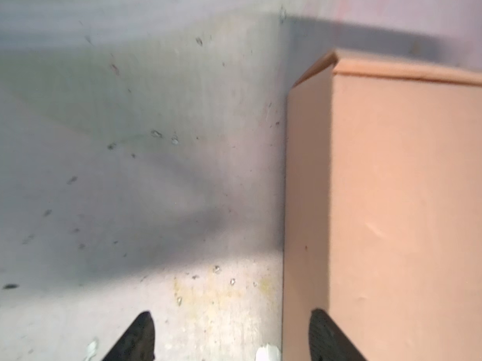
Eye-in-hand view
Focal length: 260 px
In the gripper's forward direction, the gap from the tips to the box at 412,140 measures 40 mm.
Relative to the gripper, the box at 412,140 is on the right.
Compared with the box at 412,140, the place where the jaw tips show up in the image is lower.
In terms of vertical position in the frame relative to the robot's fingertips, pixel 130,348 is further down.
